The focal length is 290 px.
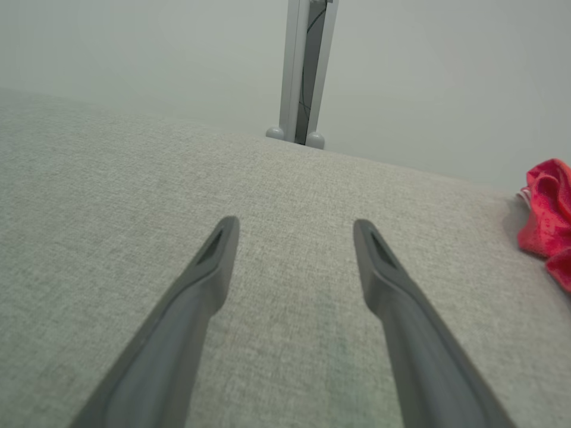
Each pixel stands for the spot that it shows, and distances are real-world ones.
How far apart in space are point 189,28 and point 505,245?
59.9 cm

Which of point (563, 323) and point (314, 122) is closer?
point (563, 323)

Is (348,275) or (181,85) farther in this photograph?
(181,85)

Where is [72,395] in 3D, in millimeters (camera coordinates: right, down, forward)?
(-65, 55, 84)

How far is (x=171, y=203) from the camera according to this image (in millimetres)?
167

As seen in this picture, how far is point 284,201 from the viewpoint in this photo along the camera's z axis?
0.594 ft

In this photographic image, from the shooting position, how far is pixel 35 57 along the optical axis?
65.2 cm

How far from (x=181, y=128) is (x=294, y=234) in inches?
6.87

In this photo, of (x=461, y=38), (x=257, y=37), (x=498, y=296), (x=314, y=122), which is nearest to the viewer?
(x=498, y=296)

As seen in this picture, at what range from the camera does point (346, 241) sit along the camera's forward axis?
6.09 inches

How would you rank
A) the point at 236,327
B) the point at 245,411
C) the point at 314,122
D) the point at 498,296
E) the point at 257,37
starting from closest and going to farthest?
1. the point at 245,411
2. the point at 236,327
3. the point at 498,296
4. the point at 257,37
5. the point at 314,122

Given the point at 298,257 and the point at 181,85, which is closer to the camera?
the point at 298,257

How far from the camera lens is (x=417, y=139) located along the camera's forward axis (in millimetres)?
544

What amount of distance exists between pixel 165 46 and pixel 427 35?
46.6 centimetres

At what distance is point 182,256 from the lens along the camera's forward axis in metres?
0.133

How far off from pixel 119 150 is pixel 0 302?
13.7 cm

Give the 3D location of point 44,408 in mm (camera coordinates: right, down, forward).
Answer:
(-71, 57, 81)

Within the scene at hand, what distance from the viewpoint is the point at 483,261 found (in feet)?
0.510

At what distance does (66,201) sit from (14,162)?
0.066 metres

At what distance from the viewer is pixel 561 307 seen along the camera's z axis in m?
0.133

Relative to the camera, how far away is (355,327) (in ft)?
0.367

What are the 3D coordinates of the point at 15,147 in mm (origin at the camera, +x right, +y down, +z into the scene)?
(-185, -45, 203)

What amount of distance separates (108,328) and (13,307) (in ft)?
0.124
